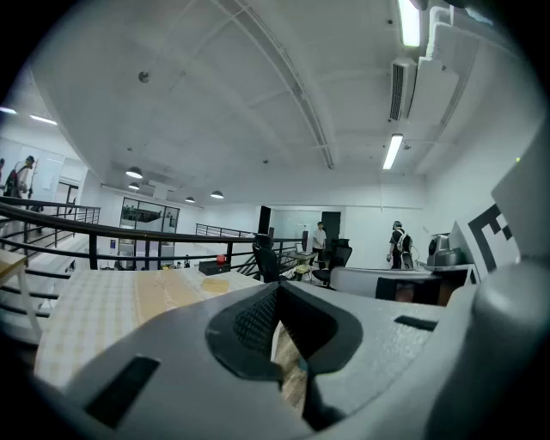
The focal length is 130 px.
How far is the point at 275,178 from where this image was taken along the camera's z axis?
502.4cm

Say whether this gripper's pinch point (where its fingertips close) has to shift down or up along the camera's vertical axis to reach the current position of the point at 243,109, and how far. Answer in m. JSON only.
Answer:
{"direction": "up", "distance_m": 2.385}

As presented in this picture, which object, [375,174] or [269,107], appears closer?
[269,107]

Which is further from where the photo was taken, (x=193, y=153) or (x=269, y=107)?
(x=193, y=153)

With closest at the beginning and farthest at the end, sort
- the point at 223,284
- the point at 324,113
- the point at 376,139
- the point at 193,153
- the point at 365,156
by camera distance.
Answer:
1. the point at 223,284
2. the point at 324,113
3. the point at 376,139
4. the point at 365,156
5. the point at 193,153

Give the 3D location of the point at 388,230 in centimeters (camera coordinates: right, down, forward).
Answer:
(312.5, 35.0, 298.6)

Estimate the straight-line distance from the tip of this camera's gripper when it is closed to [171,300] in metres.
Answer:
0.731

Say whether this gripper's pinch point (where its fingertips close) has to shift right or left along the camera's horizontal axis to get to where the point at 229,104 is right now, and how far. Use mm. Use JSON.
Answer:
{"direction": "left", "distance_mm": 976}

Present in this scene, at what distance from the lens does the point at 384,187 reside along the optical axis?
3.127 m

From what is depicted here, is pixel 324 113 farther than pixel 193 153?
No

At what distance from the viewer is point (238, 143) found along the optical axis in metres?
3.468

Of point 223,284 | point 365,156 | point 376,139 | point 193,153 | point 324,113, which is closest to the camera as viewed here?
point 223,284

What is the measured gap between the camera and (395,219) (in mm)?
2897

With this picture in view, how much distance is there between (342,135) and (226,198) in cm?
556.8

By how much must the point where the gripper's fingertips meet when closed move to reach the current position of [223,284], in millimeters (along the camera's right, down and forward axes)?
(-372, 405, 704)

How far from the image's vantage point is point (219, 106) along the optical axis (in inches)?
85.67

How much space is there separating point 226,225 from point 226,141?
12.759 feet

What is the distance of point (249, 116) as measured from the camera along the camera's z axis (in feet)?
8.041

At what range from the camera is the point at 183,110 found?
2117 millimetres

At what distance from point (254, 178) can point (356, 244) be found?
4.634 meters

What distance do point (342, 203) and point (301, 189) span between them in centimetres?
147.7

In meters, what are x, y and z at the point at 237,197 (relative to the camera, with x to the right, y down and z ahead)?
(-1.807, -0.986, 5.897)

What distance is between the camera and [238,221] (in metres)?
5.819

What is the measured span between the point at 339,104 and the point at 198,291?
3236 mm

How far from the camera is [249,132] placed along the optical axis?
3.001 meters

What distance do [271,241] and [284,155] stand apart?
10.856ft

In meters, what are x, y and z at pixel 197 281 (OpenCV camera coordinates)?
(-0.545, 0.436, 0.766)
